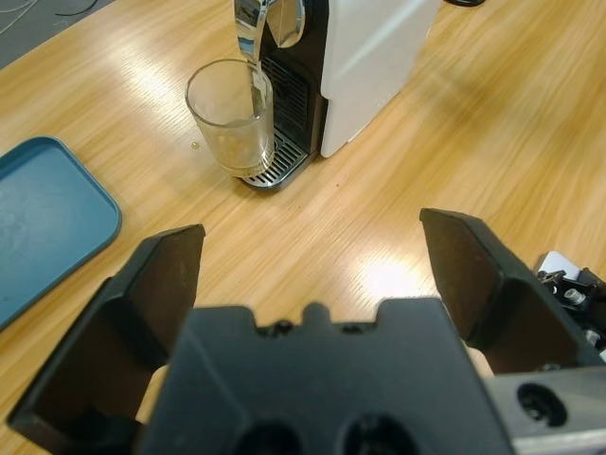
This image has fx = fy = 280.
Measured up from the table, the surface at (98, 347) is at 22 cm.
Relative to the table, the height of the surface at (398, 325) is 25 cm.
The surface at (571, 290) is 4 cm above the table.
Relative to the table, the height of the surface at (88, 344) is 23 cm.
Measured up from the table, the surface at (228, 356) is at 25 cm.
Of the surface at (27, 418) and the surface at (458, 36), the surface at (27, 418) is higher.
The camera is 30 cm above the table.
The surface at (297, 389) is 25 cm above the table.
